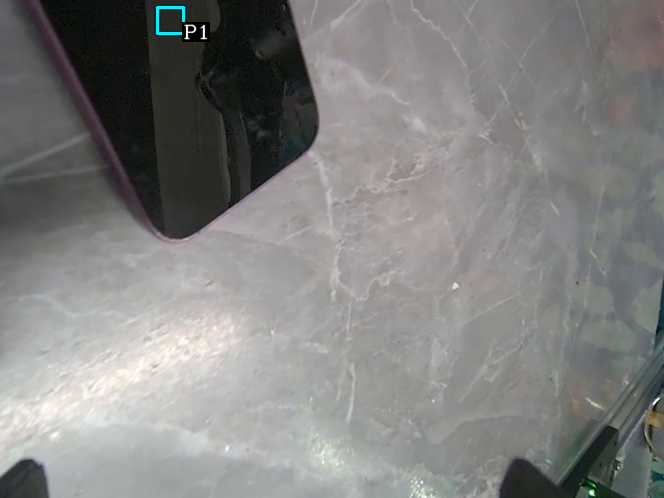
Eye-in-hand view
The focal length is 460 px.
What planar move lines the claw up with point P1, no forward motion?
0.028 metres to the left; 0.078 metres up
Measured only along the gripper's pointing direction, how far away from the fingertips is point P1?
0.075 metres
